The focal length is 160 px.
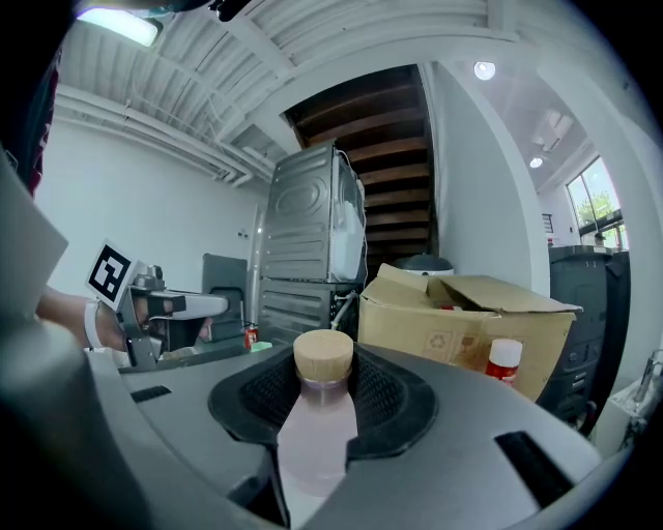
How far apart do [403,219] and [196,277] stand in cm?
266.4

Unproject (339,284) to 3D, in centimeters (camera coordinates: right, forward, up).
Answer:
(3.6, 74.1, -9.5)

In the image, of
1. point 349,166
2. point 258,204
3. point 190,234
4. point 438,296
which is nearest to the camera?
point 438,296

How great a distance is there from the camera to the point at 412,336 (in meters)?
0.294

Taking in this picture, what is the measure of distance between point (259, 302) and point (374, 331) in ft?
2.574

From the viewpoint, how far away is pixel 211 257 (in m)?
1.640

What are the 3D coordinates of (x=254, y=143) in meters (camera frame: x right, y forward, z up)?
(-0.988, 1.586, 1.546)

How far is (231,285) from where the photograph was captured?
1.847m

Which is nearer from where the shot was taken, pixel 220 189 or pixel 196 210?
pixel 196 210

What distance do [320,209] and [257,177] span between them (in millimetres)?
1899

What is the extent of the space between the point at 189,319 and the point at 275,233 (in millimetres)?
789

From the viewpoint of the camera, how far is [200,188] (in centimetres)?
158.6

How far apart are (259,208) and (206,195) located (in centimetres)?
88.4

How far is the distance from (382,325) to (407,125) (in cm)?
167.0

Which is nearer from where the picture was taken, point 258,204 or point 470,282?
point 470,282

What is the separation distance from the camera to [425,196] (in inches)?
59.15

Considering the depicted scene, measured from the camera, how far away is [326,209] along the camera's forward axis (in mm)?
757

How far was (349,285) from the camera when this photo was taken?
83.0cm

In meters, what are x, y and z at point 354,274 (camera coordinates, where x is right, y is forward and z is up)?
(0.129, 0.869, -0.059)

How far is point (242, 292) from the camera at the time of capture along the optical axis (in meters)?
1.991

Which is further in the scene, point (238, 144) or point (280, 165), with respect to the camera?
point (238, 144)

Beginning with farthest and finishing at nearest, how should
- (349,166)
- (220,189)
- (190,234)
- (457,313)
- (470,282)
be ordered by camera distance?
(220,189) → (190,234) → (349,166) → (470,282) → (457,313)

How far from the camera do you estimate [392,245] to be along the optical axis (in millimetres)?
2229
